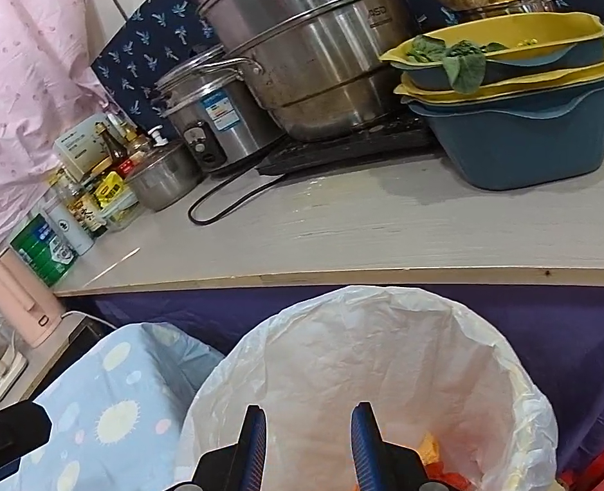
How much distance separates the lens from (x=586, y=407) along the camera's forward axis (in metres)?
0.423

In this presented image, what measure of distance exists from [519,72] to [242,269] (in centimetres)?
34.4

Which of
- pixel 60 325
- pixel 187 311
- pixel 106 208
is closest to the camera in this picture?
pixel 187 311

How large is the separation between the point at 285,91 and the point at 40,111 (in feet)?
3.312

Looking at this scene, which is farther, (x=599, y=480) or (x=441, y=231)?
(x=599, y=480)

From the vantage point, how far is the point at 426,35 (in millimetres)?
420

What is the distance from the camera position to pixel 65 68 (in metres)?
1.071

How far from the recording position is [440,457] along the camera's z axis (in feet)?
1.204

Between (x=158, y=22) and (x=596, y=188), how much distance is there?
3.572 feet

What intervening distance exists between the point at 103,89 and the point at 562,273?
1.441m

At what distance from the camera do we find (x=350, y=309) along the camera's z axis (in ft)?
1.084

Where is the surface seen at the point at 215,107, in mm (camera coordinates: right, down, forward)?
(-164, -271, 732)

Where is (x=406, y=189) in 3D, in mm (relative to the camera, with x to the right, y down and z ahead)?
(115, -64, 430)

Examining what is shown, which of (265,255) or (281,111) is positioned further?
(281,111)

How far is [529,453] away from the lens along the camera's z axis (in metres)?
0.159

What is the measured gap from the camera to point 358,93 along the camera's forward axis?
0.494 meters

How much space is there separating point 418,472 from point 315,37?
18.92 inches

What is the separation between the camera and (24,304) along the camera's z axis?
2.604ft

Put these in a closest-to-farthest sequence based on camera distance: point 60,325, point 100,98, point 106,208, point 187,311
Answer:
point 187,311
point 60,325
point 106,208
point 100,98

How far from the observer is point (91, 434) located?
379 mm

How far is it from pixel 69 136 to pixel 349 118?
105.9 centimetres

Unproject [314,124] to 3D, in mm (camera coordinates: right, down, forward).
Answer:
(16, -170, 542)

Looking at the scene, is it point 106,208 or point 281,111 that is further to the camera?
point 106,208
